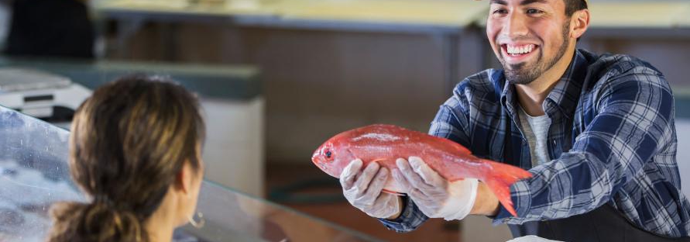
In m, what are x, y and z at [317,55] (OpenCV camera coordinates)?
(-0.16, -0.40, 5.96)

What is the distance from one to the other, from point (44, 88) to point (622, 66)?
1.69m

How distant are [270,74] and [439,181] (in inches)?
174

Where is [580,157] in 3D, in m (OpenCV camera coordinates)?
(0.42, 0.06, 1.75)

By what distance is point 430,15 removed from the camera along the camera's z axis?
525 centimetres

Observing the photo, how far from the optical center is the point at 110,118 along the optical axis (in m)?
1.44

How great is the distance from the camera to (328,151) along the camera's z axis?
1773 millimetres

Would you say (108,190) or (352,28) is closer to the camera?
(108,190)

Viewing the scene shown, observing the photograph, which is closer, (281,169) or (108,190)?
(108,190)

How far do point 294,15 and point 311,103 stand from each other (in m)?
0.83

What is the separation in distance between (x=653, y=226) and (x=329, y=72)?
4046mm

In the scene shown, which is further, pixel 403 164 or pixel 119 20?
pixel 119 20

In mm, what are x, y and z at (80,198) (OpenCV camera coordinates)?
(-462, 135, 1725)

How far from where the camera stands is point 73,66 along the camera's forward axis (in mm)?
4579

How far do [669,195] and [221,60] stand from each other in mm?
4391

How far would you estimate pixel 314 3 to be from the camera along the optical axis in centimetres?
579

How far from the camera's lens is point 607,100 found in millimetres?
1916

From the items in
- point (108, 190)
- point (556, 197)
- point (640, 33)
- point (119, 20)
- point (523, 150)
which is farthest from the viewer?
point (119, 20)

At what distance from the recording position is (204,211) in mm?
2082

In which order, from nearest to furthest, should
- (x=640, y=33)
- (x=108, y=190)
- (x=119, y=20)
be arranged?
1. (x=108, y=190)
2. (x=640, y=33)
3. (x=119, y=20)

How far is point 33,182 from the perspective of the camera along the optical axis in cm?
197

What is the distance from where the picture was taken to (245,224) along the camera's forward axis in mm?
2070

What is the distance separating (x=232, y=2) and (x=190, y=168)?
430cm
